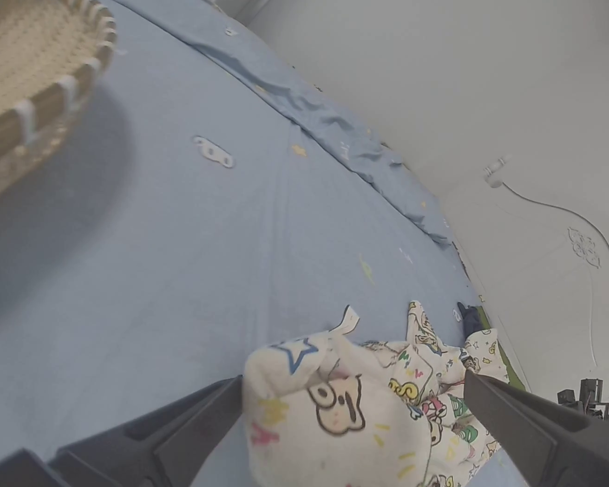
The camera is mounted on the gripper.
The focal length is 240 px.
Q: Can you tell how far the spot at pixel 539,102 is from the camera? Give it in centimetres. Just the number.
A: 97.6
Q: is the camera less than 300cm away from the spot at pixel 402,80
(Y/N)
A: Y
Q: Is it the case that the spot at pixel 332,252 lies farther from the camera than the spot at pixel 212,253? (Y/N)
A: Y
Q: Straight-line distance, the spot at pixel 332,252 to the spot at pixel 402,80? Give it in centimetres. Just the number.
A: 154.3
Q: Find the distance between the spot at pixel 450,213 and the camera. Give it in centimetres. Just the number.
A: 125.7
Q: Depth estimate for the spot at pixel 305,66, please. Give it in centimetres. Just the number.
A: 125.3
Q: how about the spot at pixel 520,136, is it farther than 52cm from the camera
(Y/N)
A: Y
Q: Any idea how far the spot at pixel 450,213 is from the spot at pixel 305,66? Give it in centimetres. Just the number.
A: 123.3
